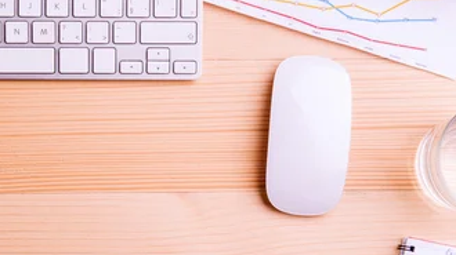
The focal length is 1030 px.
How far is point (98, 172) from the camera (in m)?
0.725
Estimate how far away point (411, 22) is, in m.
0.732
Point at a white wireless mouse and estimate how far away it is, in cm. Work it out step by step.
Pixel: (310, 137)
Edge pixels: (303, 215), (315, 57)
Span in pixels = sqrt((315 - 303)**2 + (215 - 57)**2) = 158 px
Physical span ~ 10.9 cm
Depth = focal length * physical span / span in pixels = 1030 * 10.9 / 158 = 71.1 cm
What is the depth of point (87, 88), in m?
0.724
